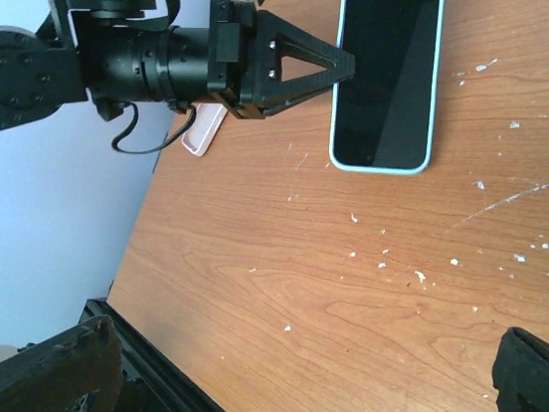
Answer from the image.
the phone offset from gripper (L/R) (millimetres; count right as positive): 62
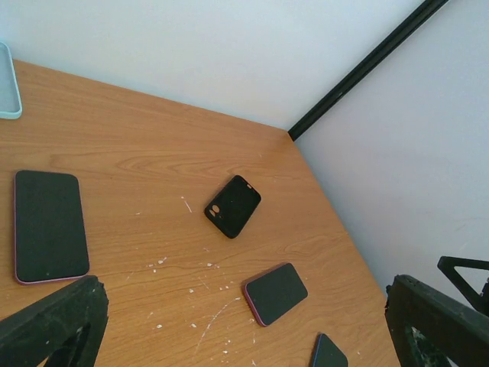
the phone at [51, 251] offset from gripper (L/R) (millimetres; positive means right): -218
